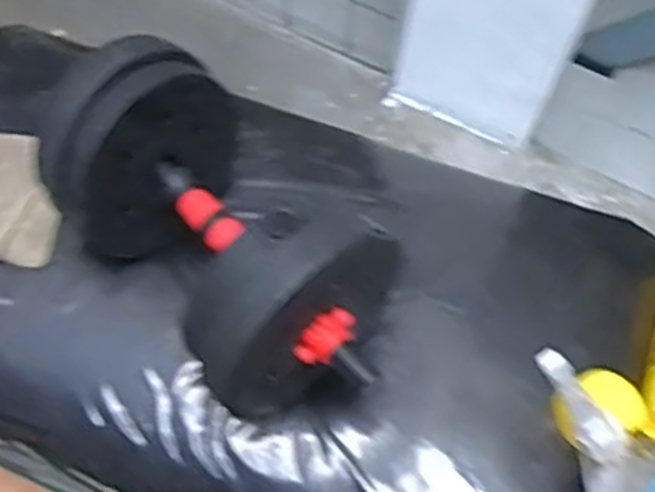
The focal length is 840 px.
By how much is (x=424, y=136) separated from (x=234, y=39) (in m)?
0.51

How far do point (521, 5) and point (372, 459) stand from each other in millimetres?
842

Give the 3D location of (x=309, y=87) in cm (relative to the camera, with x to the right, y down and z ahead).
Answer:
(-4.0, -35.0, 185.7)

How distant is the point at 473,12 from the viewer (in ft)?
4.91

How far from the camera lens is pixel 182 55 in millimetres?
744

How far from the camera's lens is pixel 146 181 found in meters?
0.74

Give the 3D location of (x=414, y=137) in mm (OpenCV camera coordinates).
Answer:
(170, -213, 1669)

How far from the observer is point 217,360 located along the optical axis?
24.18 inches

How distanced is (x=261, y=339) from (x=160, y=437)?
226mm

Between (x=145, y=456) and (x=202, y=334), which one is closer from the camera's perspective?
(x=202, y=334)

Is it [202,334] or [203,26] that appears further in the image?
[203,26]

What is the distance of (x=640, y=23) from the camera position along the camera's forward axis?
2.09 meters

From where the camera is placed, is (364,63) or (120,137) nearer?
(120,137)

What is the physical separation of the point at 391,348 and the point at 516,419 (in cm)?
23.8

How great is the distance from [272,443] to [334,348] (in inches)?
12.89

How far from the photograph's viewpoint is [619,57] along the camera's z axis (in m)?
2.15

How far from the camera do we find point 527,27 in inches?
57.11

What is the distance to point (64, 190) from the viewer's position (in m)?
0.72

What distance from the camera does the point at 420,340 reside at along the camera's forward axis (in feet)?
3.31

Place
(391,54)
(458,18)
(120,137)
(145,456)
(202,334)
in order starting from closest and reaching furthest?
(202,334)
(120,137)
(145,456)
(458,18)
(391,54)

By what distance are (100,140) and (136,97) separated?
0.158 ft

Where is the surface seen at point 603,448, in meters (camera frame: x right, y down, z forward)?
(0.201, 0.147, 0.615)

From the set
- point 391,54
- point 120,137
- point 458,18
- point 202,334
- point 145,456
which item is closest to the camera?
point 202,334
